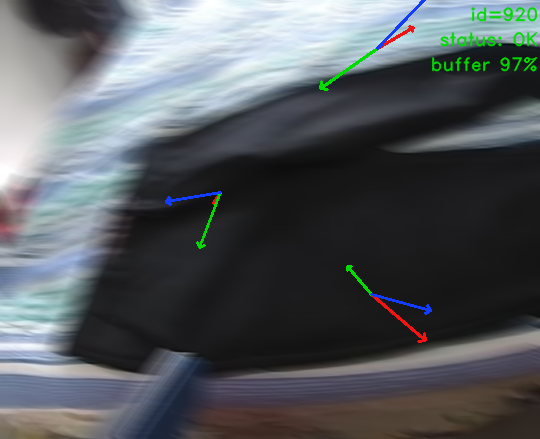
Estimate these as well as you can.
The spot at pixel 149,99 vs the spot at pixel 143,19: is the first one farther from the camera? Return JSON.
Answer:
{"value": false}
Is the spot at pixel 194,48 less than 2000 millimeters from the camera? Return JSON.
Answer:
{"value": true}
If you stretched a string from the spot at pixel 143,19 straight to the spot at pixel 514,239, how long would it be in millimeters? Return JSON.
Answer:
{"value_mm": 1158}
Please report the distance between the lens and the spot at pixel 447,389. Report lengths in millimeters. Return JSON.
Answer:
{"value_mm": 308}
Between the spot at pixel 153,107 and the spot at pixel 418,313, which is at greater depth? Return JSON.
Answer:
{"value": "spot at pixel 153,107"}
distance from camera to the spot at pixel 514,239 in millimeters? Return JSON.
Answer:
{"value_mm": 314}
